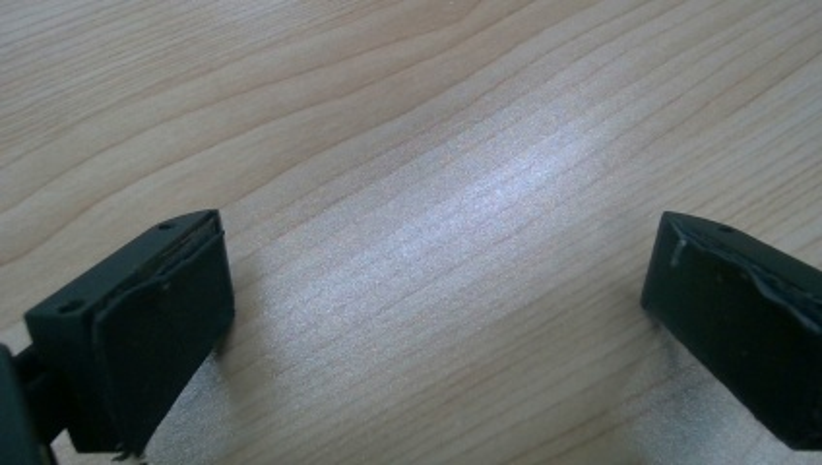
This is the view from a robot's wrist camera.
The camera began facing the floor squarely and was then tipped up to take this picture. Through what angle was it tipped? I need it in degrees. 19
